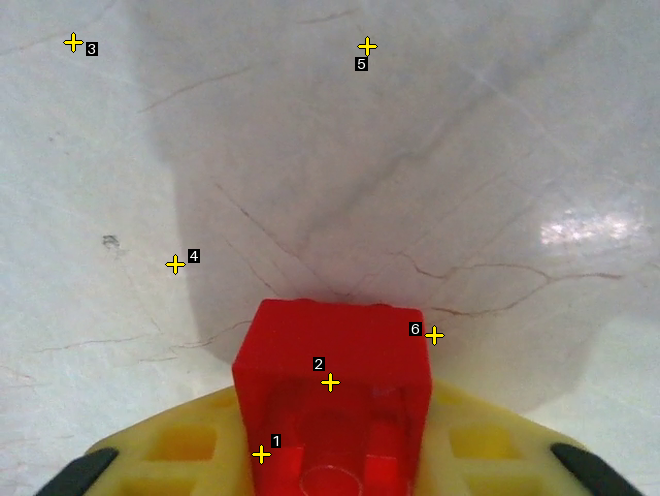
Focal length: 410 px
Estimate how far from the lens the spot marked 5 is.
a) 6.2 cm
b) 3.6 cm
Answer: a) 6.2 cm
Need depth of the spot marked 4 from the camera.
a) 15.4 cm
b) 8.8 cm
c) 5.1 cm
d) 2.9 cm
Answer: b) 8.8 cm
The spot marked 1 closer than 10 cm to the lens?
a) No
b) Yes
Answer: b) Yes
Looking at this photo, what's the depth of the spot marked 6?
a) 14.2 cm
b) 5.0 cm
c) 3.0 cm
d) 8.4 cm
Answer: d) 8.4 cm
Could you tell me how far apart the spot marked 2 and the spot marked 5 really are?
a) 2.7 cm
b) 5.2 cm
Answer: b) 5.2 cm
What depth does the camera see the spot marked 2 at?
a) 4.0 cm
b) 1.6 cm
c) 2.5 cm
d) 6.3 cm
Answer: d) 6.3 cm
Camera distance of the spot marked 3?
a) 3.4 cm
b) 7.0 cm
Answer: b) 7.0 cm
